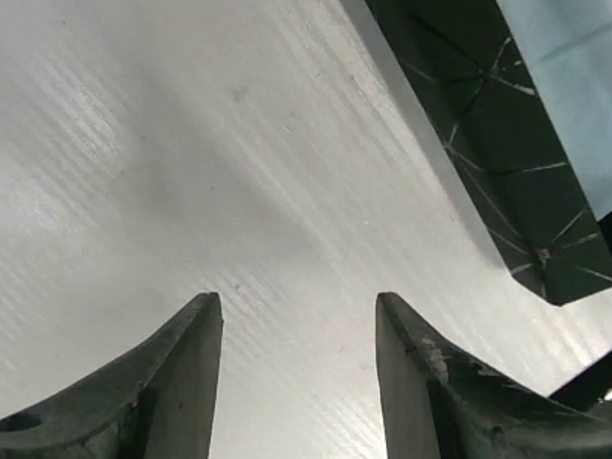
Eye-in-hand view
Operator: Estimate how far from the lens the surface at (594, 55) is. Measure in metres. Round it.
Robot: It's 0.17 m away.
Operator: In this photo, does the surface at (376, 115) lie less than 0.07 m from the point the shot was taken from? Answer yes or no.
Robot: No.
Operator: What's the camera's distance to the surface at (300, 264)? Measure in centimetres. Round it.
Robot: The camera is 18 cm from the surface at (300, 264).
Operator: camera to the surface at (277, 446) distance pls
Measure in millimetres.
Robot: 196 mm or so.
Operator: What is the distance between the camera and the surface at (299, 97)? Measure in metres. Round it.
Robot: I'd say 0.16 m.
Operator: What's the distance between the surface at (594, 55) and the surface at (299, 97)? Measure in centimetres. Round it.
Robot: Roughly 9 cm.
